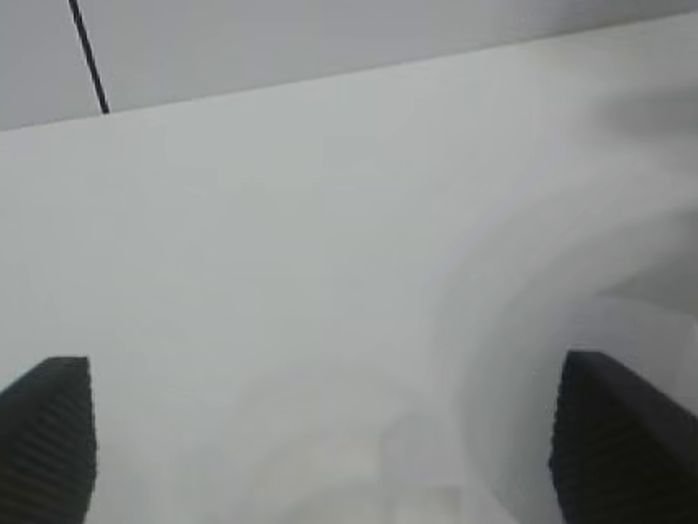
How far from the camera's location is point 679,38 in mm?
473

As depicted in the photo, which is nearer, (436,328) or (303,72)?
(436,328)

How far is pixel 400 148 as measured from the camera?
1.338 feet

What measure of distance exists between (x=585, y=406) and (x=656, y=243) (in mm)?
255

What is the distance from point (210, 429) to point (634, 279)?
0.560ft

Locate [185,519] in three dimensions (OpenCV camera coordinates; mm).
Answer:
(-50, 80, 268)

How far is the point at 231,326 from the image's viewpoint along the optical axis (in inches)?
12.81

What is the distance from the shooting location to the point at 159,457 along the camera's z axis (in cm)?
28.4

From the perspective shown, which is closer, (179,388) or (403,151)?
(179,388)

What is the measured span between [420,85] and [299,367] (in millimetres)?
202

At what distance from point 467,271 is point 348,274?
0.048 meters

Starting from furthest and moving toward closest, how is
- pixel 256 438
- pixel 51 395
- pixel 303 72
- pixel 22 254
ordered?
pixel 303 72, pixel 22 254, pixel 256 438, pixel 51 395

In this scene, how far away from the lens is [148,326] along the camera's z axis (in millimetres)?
327

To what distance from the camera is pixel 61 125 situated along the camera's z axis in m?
0.437

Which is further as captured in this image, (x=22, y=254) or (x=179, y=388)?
(x=22, y=254)

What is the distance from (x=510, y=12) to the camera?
1.522 ft

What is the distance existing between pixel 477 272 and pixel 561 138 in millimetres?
104

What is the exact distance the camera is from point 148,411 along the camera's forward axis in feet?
0.976

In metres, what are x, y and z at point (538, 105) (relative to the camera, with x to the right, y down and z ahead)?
(0.096, -0.079, 0.429)

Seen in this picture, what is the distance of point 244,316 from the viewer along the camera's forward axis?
0.329 meters

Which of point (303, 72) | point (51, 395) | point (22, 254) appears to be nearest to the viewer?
point (51, 395)

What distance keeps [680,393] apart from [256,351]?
0.148 metres

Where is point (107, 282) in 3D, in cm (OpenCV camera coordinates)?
(-9.9, 0.8, 34.7)
